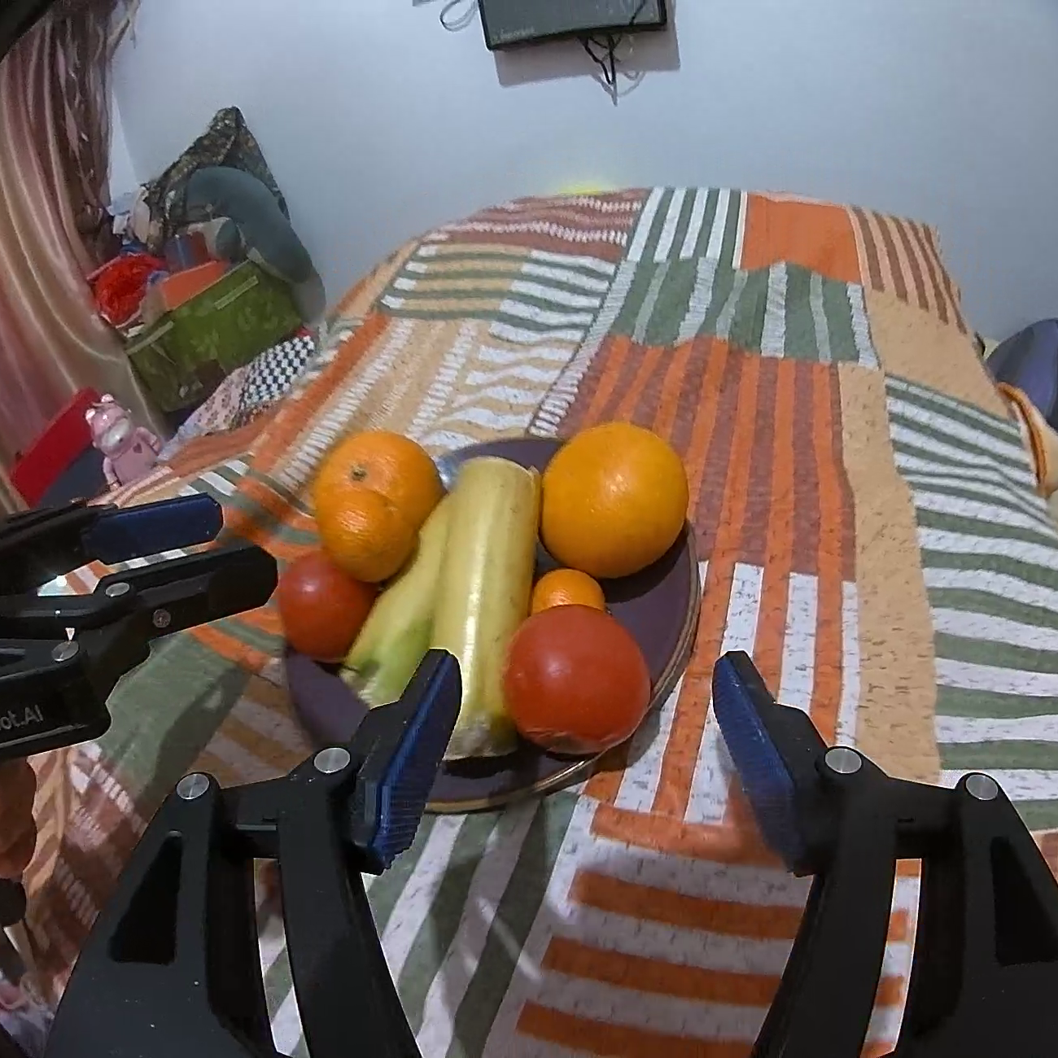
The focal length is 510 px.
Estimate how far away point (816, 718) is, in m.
0.156
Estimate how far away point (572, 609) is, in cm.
14.9
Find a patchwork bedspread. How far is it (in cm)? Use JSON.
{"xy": [889, 563], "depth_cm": 19.5}
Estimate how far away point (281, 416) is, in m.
0.307
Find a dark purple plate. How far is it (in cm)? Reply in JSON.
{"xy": [659, 604], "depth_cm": 19.2}
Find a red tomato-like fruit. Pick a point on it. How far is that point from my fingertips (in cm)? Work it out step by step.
Where the fingertips would meet: pixel (586, 678), depth ~ 12.9 cm
Red tomato-like fruit: pixel (578, 688), depth ~ 13.2 cm
Forward = object depth - fingertip depth = 13.2 - 12.9 = 0.3 cm
Right of the fingertips ~ -0.2 cm
Down from the fingertips ~ 0.4 cm
Distance = sqrt(forward**2 + right**2 + down**2) = sqrt(0.3**2 + (-0.2)**2 + 0.4**2) = 0.5 cm
